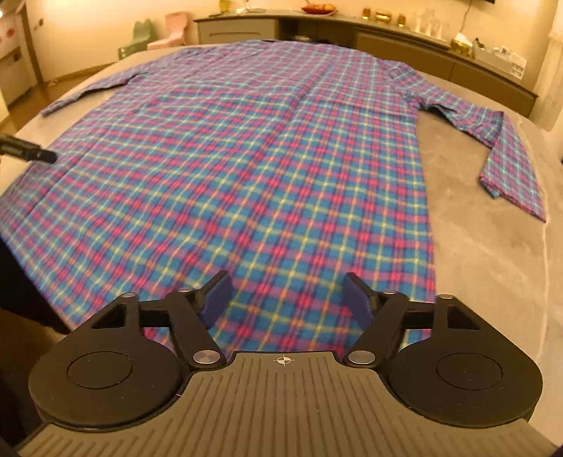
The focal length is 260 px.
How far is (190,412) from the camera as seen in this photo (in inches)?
1.69

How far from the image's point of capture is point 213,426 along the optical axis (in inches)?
1.61

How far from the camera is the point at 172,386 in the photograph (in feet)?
0.154

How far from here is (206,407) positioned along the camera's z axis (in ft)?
0.149

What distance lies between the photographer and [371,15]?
4.040 feet

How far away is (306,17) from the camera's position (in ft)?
4.069

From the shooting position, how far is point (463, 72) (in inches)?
40.32

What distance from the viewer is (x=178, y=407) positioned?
4.4 centimetres

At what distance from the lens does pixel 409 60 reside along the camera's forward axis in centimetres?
113.4
